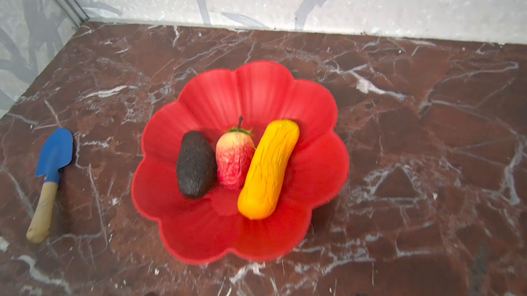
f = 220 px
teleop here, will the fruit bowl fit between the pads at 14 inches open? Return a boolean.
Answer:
True
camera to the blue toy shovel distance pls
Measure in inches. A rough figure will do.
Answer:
The depth is 15 inches.
